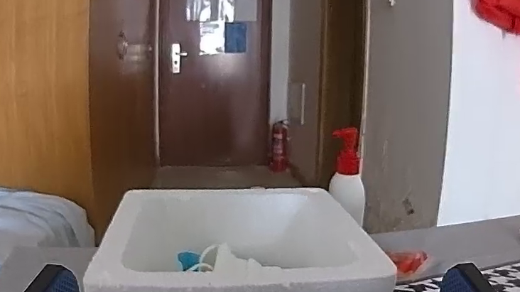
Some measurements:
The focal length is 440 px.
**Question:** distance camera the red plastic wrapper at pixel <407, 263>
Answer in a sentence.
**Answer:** Along the camera's viewing axis, the red plastic wrapper at pixel <407, 263> is 21 in out.

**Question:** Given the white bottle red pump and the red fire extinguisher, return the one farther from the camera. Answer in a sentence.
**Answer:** From the camera's viewpoint, the farther of the white bottle red pump and the red fire extinguisher is the red fire extinguisher.

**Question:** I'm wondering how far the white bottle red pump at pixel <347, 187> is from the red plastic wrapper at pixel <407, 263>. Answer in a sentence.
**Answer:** Taking depth into account, the red plastic wrapper at pixel <407, 263> and the white bottle red pump at pixel <347, 187> are 6 in apart.

